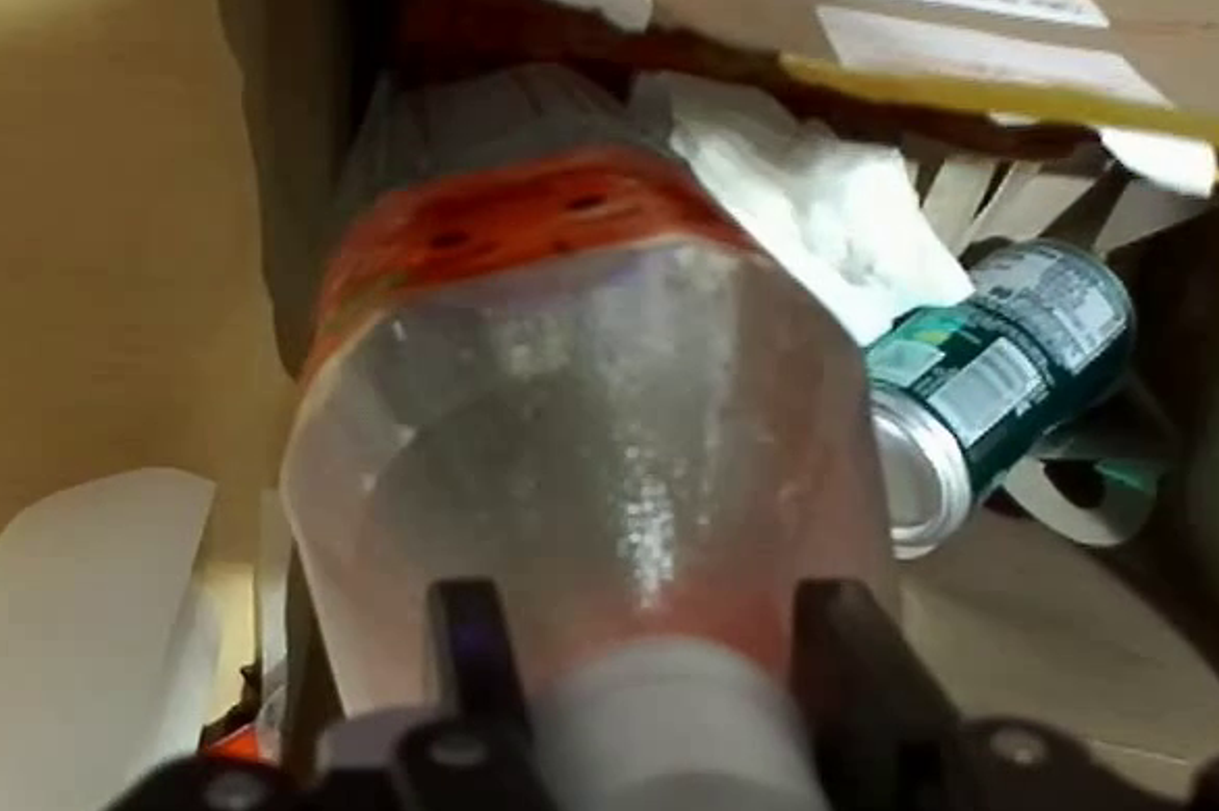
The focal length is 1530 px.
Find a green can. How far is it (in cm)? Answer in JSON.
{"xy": [999, 373], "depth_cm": 43.6}
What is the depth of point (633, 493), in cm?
17.6
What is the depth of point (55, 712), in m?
0.555
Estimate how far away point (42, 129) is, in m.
0.637
